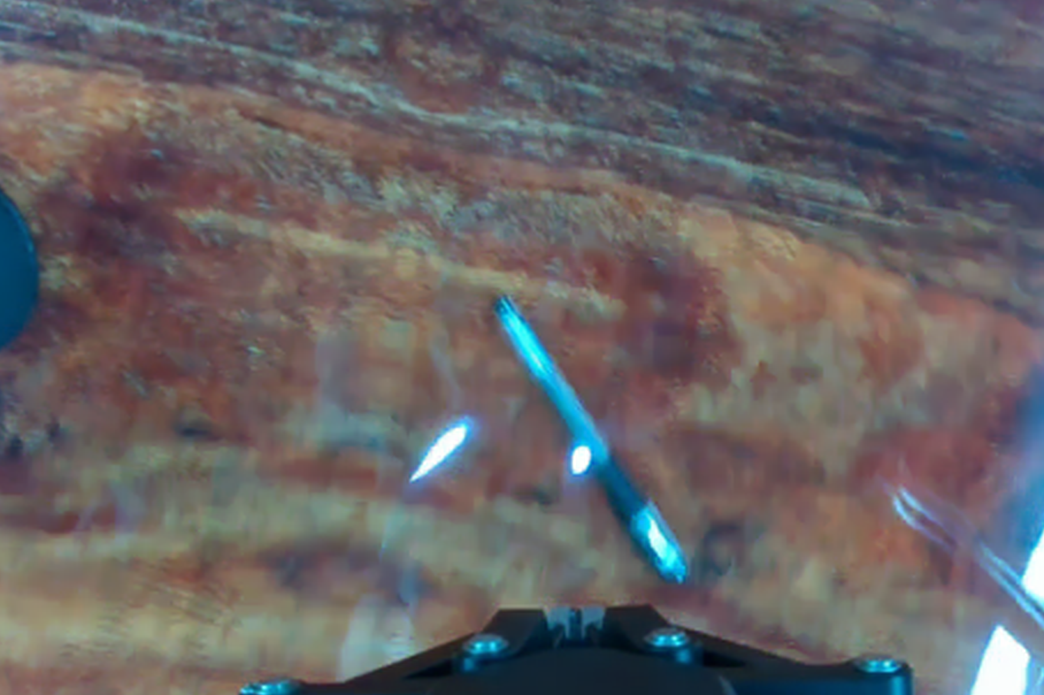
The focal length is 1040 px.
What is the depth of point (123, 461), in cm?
45.6
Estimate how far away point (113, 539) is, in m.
0.464
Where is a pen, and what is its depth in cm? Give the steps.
Location: (633, 507)
Opposite edges: (497, 302), (683, 582)
Size in the image = √((683 - 497)² + (582 - 302)²) = 336 px
Physical size ≈ 15.7 cm
Depth = focal length × physical size / size in the image = 1040 × 15.7 / 336 = 48.6 cm
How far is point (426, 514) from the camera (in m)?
0.472
